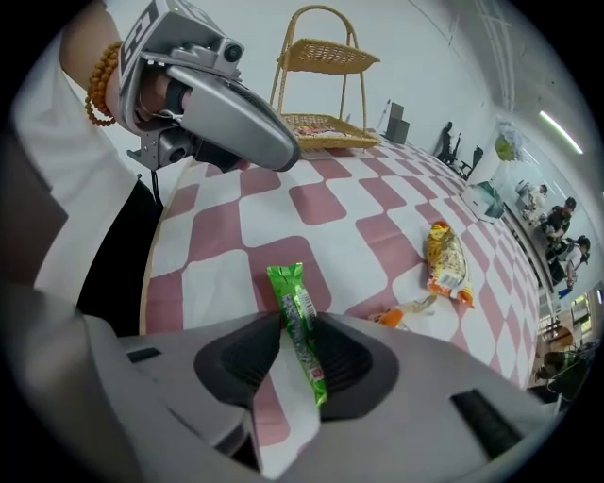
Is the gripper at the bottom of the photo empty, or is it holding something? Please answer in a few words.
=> Holding a green packet
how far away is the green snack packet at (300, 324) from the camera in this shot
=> around 101 mm
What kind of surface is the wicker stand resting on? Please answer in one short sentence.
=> It is resting on a table with a pink and white checkered covering.
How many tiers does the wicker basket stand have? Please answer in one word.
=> Two
